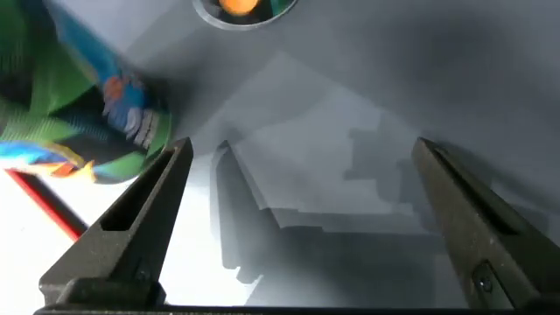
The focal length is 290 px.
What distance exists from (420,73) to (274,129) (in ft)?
0.26

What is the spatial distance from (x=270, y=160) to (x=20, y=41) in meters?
0.10

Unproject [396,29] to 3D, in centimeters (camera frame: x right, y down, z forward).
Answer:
(6.5, -6.9, 15.2)

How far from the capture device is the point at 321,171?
136 mm

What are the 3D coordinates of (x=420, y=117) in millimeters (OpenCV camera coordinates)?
(70, -19, 138)

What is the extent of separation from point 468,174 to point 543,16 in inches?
4.72

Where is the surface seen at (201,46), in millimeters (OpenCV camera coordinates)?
(-43, -63, 164)

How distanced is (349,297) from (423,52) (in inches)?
4.94

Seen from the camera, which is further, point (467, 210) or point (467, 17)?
point (467, 17)

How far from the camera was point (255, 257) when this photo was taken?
0.424 ft

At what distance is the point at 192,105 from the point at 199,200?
0.05m

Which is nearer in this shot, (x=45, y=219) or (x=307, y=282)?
(x=307, y=282)

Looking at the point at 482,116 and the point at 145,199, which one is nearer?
the point at 145,199

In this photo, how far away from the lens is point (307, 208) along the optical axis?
0.434 ft

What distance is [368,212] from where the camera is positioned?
0.13 meters

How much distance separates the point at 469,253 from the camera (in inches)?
3.24

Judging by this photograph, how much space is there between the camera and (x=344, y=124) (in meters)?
0.14

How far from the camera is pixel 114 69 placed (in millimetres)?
115

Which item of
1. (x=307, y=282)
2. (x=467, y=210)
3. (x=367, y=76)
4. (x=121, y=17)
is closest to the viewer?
(x=467, y=210)

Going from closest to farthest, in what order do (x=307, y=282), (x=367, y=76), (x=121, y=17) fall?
(x=307, y=282)
(x=367, y=76)
(x=121, y=17)

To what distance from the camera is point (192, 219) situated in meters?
0.14

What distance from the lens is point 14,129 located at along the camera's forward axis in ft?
0.28

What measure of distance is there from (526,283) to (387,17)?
0.14m
